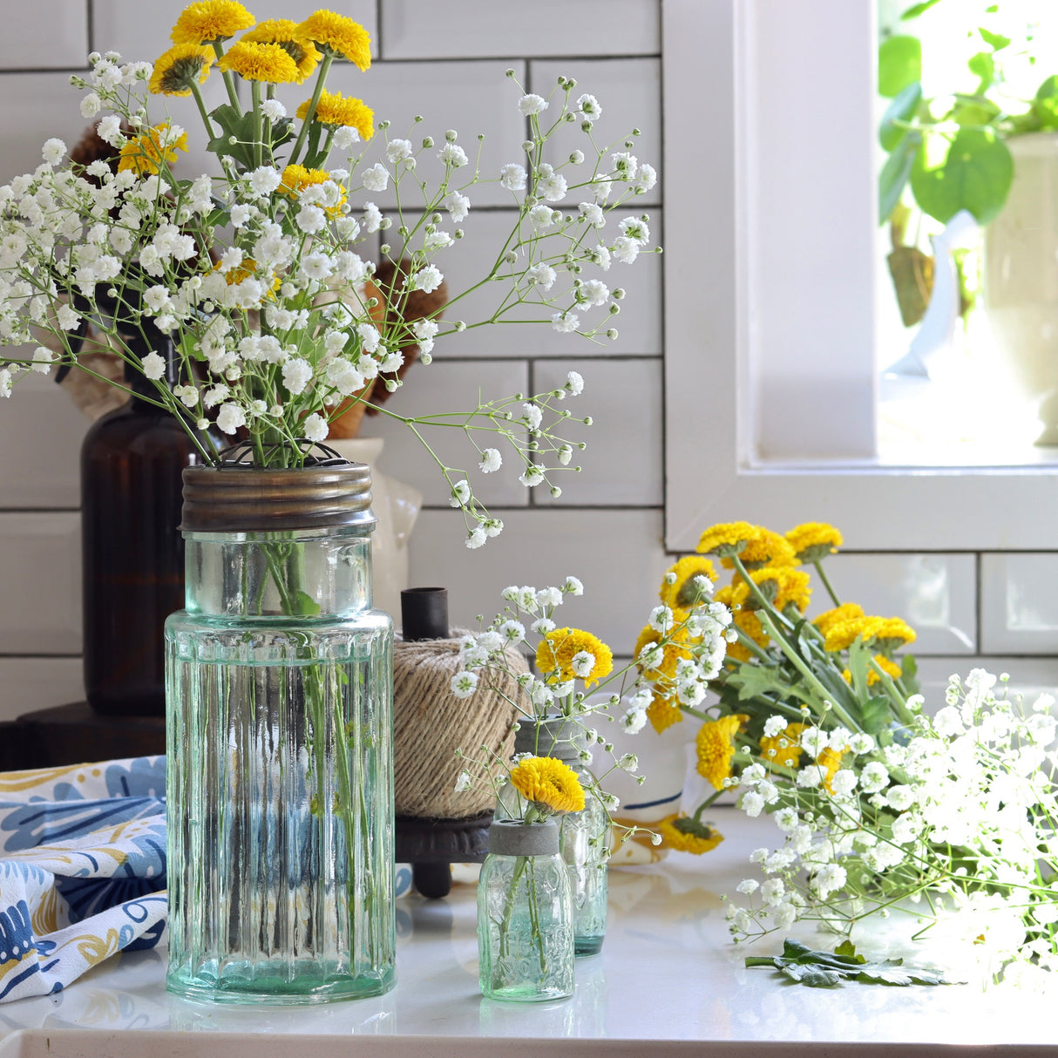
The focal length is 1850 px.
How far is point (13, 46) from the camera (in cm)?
103.2
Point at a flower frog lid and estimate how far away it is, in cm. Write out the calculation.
Location: (277, 496)
Opposite edges: (184, 498), (370, 496)
Size in pixels = sqrt((370 - 184)^2 + (498 - 496)^2) = 186 px
Physical size: about 6.8 cm
Depth = focal length * physical size / size in pixels = 1850 * 6.8 / 186 = 67.6 cm
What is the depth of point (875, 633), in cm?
82.0
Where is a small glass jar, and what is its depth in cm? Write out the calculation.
Location: (570, 826)
Opposite edges: (543, 721), (600, 949)
Size in pixels = sqrt((600 - 543)^2 + (949 - 721)^2) = 235 px
Physical size: about 9.5 cm
Depth = focal length * physical size / size in pixels = 1850 * 9.5 / 235 = 74.8 cm
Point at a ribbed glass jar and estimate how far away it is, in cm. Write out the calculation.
Location: (280, 744)
Opposite edges: (275, 473), (280, 1002)
Size in pixels = sqrt((280 - 275)^2 + (1002 - 473)^2) = 529 px
Physical size: about 19.6 cm
Depth = focal length * physical size / size in pixels = 1850 * 19.6 / 529 = 68.5 cm
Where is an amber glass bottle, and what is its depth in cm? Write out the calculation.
Location: (132, 545)
Opposite edges: (122, 713), (153, 335)
Size in pixels = sqrt((153 - 122)^2 + (713 - 335)^2) = 379 px
Physical size: about 19.2 cm
Depth = focal length * physical size / size in pixels = 1850 * 19.2 / 379 = 93.7 cm
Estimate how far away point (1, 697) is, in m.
1.048
